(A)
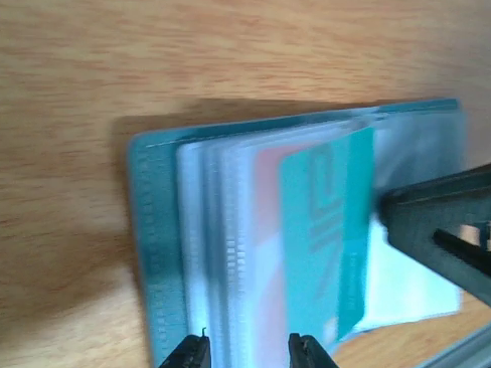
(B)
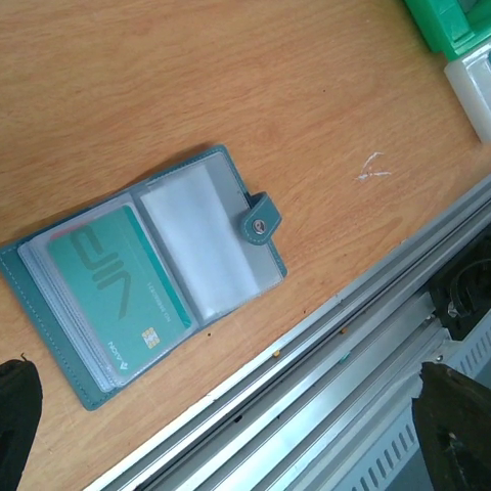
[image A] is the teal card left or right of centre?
right
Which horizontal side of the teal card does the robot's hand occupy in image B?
right
